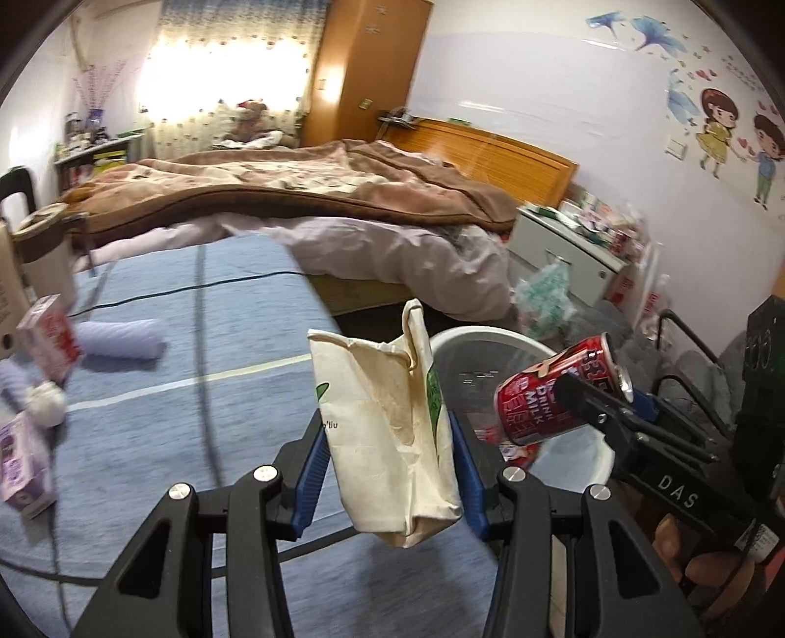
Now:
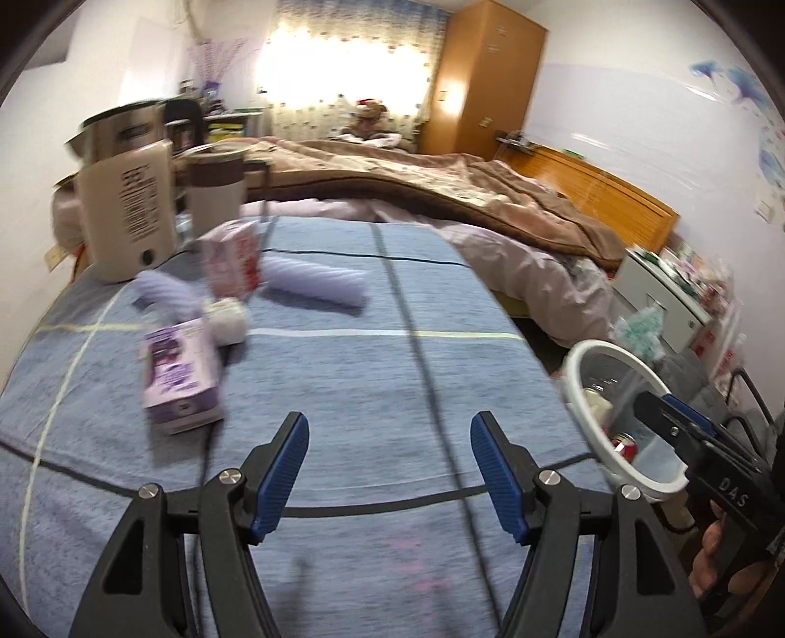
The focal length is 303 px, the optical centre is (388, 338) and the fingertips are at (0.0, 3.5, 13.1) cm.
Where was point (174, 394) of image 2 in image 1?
[14, 488]
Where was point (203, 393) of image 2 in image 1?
[28, 485]
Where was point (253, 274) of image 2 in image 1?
[69, 346]
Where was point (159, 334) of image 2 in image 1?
[4, 431]
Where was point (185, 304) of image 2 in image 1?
[20, 394]
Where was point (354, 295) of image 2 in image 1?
[147, 348]
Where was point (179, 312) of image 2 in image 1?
[18, 402]
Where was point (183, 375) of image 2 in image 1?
[17, 470]
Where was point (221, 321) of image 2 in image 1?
[37, 409]
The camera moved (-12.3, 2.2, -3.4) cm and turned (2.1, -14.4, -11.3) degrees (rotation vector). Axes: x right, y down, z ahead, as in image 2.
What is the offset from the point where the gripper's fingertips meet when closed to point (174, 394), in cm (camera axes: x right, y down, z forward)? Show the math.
Same point in image 1: (14, 488)
Lens distortion: too large to triangulate
Depth ~ 14.5 cm
Right of the camera ~ -12.7 cm
Down from the camera ~ 3.4 cm
Offset = (right, down, depth) - fingertips = (-12.7, 3.4, 14.5) - (0.0, 3.5, 13.1) = (-12.7, -0.1, 1.4) cm
Is that point where the fingertips would close? no
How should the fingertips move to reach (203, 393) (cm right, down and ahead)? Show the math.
Same point in image 1: (28, 485)
Lens distortion: too large to triangulate
Depth ~ 15.4 cm
Right of the camera ~ -11.0 cm
Down from the camera ~ 3.3 cm
Offset = (right, down, depth) - fingertips = (-11.0, 3.3, 15.4) - (0.0, 3.5, 13.1) = (-11.0, -0.2, 2.3) cm
Is that point where the fingertips would close? no
